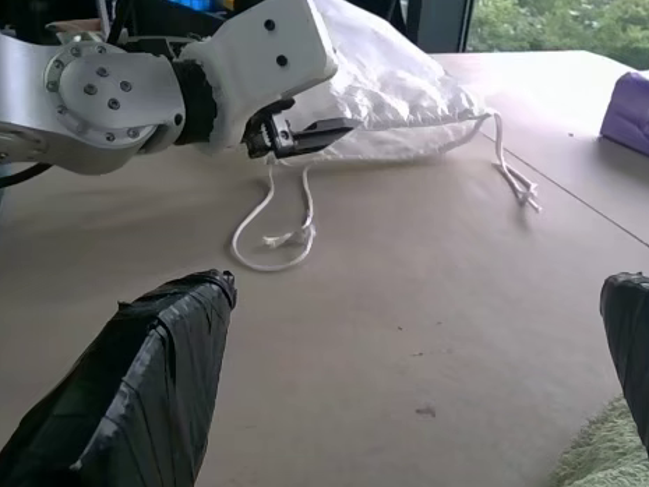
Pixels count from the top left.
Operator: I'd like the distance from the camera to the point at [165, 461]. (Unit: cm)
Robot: about 7.0cm
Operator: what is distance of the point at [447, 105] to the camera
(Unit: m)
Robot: about 0.416m
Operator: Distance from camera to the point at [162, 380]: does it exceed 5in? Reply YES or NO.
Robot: NO
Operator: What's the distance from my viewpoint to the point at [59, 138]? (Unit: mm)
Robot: about 262mm
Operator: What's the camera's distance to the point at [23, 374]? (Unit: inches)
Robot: about 9.1in
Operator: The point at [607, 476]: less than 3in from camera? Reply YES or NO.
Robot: NO
